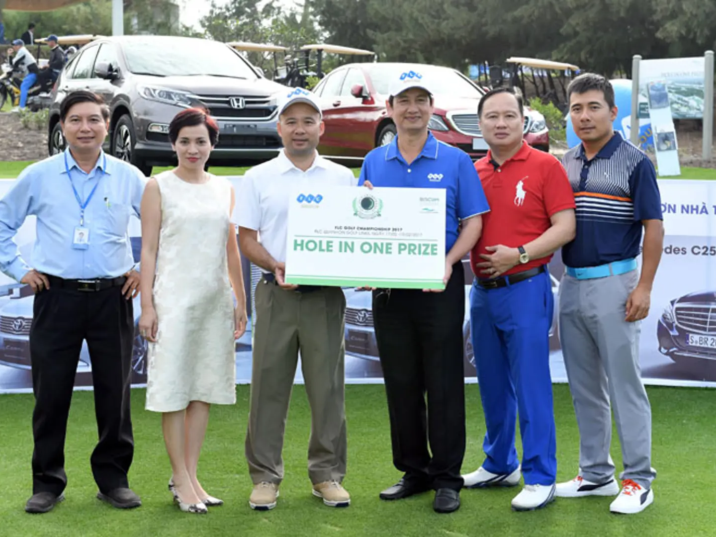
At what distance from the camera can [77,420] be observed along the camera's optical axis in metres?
6.35

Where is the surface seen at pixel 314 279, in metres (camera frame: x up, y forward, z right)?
(-0.05, 4.57, -0.19)

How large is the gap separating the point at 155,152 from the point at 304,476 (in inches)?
214

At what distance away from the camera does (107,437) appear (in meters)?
4.80

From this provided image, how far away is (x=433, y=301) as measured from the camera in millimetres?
4658

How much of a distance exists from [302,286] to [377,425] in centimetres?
184

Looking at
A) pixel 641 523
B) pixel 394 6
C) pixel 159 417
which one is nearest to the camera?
pixel 641 523

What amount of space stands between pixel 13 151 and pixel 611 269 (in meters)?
14.7

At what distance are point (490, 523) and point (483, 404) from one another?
64cm

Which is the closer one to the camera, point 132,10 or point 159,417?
point 159,417

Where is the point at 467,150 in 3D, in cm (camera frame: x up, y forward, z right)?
(143, 1264, 133)

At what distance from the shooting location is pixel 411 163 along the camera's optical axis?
4669 millimetres

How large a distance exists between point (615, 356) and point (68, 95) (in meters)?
2.74

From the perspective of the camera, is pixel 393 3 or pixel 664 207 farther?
pixel 393 3

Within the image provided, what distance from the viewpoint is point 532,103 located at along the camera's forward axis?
859 inches

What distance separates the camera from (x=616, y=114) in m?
4.86

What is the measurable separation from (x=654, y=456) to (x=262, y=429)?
2215 millimetres

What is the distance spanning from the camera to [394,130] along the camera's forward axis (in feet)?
42.8

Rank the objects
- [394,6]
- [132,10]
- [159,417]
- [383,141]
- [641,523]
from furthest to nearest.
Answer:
[132,10] > [394,6] > [383,141] > [159,417] > [641,523]

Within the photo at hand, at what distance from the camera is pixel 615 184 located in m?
4.62

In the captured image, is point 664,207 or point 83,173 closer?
point 83,173

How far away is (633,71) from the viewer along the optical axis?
17.3 m

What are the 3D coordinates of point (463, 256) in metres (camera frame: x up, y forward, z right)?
(0.05, 4.61, 0.47)
